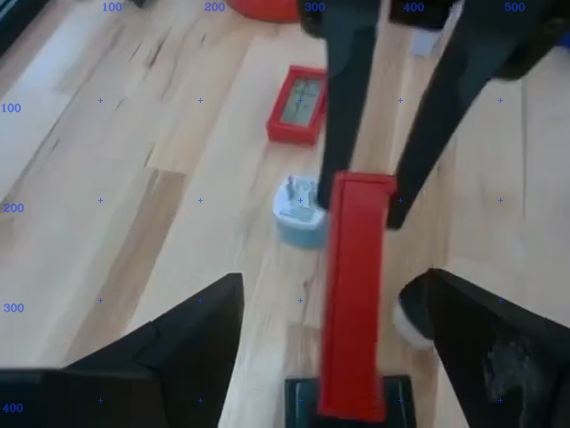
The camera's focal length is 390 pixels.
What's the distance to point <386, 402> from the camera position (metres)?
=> About 0.179 meters from the camera.
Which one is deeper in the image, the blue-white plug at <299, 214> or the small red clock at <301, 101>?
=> The small red clock, I'd say.
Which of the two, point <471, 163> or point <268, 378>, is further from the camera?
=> My answer is point <471, 163>.
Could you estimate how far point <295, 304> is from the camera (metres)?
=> Looks like 0.223 meters.
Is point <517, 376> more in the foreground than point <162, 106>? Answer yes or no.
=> yes
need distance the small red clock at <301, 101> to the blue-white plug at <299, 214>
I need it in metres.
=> Around 0.108 meters, point to point.
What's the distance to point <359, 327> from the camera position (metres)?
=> Close to 0.095 meters.
